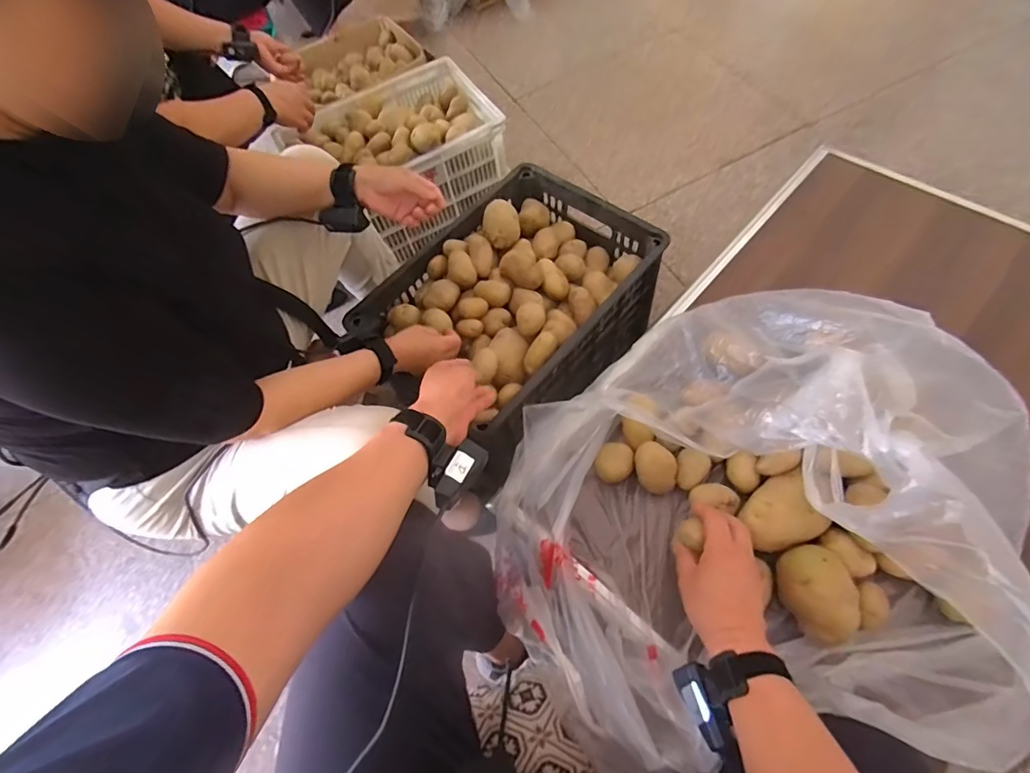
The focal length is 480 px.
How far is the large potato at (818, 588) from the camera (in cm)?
53.2
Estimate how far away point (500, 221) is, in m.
0.856
